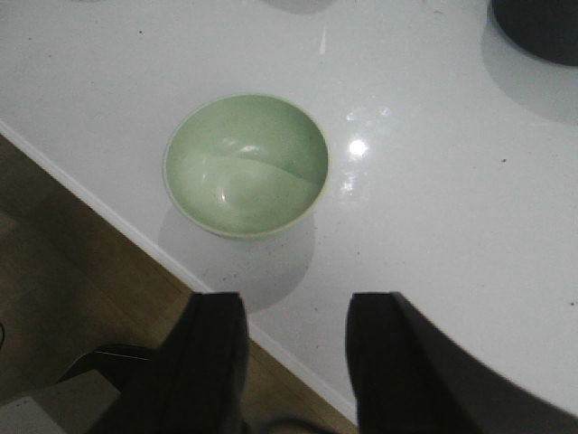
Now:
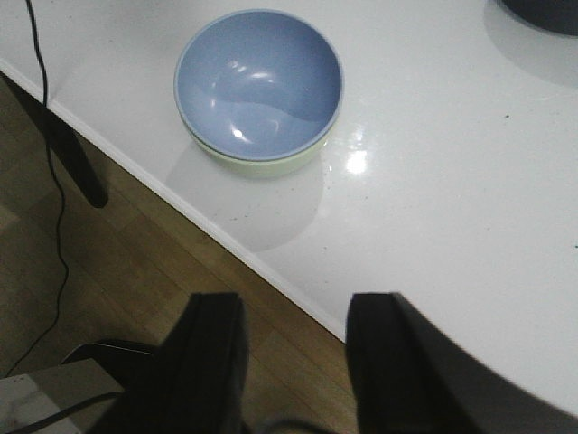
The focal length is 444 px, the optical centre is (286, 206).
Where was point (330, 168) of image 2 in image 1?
[321, 221]
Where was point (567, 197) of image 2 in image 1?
[564, 251]
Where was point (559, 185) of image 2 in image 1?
[556, 238]
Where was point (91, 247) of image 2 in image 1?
[91, 251]
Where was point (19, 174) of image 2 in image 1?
[16, 178]
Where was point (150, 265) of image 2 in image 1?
[150, 269]
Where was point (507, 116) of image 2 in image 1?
[503, 160]
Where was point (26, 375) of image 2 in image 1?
[30, 398]
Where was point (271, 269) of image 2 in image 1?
[261, 334]
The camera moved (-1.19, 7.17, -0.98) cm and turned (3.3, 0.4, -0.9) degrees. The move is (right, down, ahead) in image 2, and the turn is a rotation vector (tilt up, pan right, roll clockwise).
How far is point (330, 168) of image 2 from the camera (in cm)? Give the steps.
Same point in image 1: (321, 221)
Lens distortion: small
Without the rotation = (321, 221) rotated by (-3.3, -0.4, 0.9) degrees = (318, 247)
Shift in y = 247 - 168 = 79 px
Pixels from centre = 247 - 206 = 41 px
Depth = (focal length × move down - pixels from centre × move ahead) / shift = (444 × 7.17 - 41 × (-0.98)) / 79 = (3183.48 - (-40.18)) / 79 = 3223.66 / 79 = 40.8 cm
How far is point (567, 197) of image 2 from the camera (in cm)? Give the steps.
Same point in image 1: (564, 251)
Lens distortion: small
Without the rotation = (564, 251) rotated by (-3.3, -0.4, 0.9) degrees = (561, 281)
Shift in y = 281 - 197 = 84 px
Pixels from centre = 281 - 206 = 75 px
Depth = (focal length × move down - pixels from centre × move ahead) / shift = (444 × 7.17 - 75 × (-0.98)) / 84 = (3183.48 - (-73.5)) / 84 = 3256.98 / 84 = 38.8 cm
